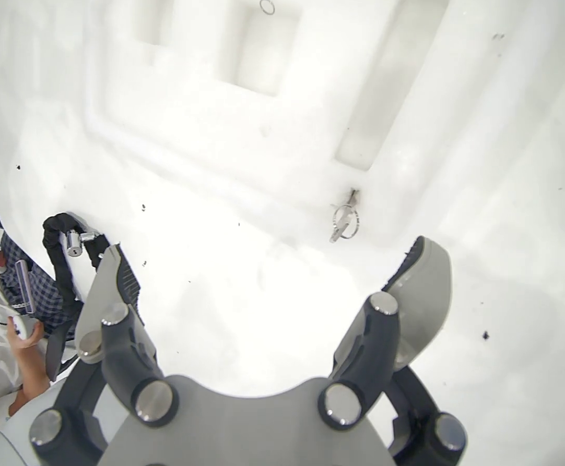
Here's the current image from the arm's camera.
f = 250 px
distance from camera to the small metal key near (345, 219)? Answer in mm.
It's 166 millimetres away.
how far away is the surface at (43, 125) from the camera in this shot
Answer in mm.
310 millimetres.
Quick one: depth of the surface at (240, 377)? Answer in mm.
The depth is 320 millimetres.
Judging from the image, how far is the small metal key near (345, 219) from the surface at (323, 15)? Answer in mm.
I'd say 119 millimetres.
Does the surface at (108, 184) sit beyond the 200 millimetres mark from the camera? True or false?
True.
